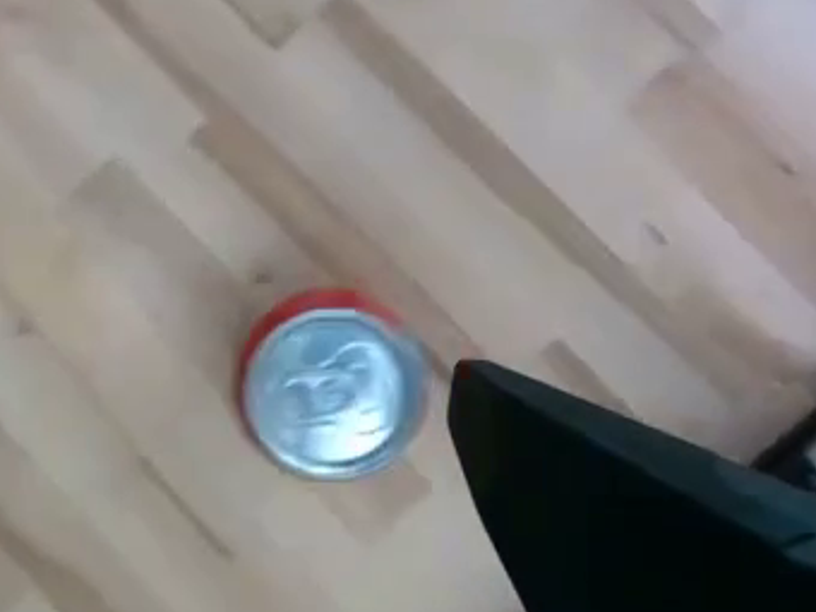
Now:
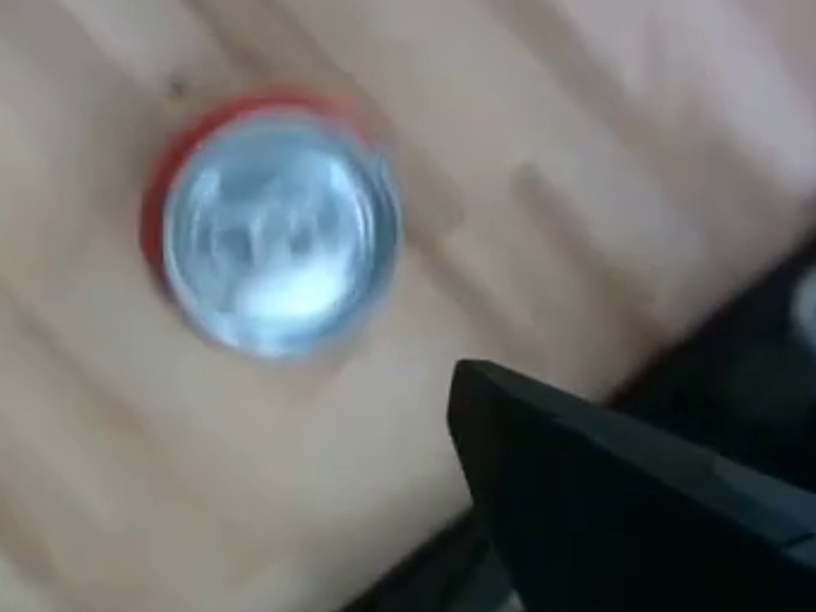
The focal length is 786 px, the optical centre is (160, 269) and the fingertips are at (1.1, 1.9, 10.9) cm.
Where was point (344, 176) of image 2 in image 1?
[380, 349]
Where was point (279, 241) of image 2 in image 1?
[331, 396]
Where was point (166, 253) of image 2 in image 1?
[248, 404]
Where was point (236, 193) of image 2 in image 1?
[301, 359]
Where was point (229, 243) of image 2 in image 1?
[294, 398]
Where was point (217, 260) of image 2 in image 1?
[286, 408]
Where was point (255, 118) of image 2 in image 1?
[318, 305]
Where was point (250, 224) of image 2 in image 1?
[310, 383]
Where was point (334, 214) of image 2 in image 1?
[372, 376]
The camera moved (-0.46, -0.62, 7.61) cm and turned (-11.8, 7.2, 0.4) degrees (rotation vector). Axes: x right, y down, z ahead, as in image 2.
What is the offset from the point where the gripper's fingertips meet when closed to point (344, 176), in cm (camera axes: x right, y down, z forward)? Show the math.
Match in image 1: (380, 349)
Lens distortion: small
Without the rotation = (380, 349) rotated by (11.8, -7.2, -0.4) degrees = (276, 185)
Parallax in x = 276 - 344 = -68 px
Pixels from centre = 276 - 160 = 116 px
Depth = (focal length × move right - pixels from centre × move ahead) / parallax = (786 × (-0.46) - 116 × 7.61) / (-68) = (-361.56 - 882.76) / (-68) = -1244.32 / (-68) = 18.3 cm
Right of the camera = (x - centre x) × depth / focal length = (344 - 160) × 18.3 / 786 = 4.3 cm
Down from the camera = (y - centre y) × depth / focal length = (176 - 269) × 18.3 / 786 = -2.2 cm
Offset = (right, down, depth) - fingertips = (4.3, -2.2, 18.3) - (1.1, 1.9, 10.9) = (3.2, -4.1, 7.4) cm
Is that point where the fingertips would close? no
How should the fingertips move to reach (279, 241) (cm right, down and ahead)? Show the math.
Match in image 1: (331, 396)
Lens distortion: small
Without the rotation = (331, 396) rotated by (11.8, -7.2, -0.4) degrees = (228, 231)
Parallax in x = 228 - 279 = -51 px
Pixels from centre = 228 - 160 = 68 px
Depth = (focal length × move right - pixels from centre × move ahead) / parallax = (786 × (-0.46) - 68 × 7.61) / (-51) = (-361.56 - 517.48) / (-51) = -879.04 / (-51) = 17.2 cm
Right of the camera = (x - centre x) × depth / focal length = (279 - 160) × 17.2 / 786 = 2.6 cm
Down from the camera = (y - centre y) × depth / focal length = (241 - 269) × 17.2 / 786 = -0.6 cm
Offset = (right, down, depth) - fingertips = (2.6, -0.6, 17.2) - (1.1, 1.9, 10.9) = (1.5, -2.5, 6.3) cm
Is that point where the fingertips would close? no
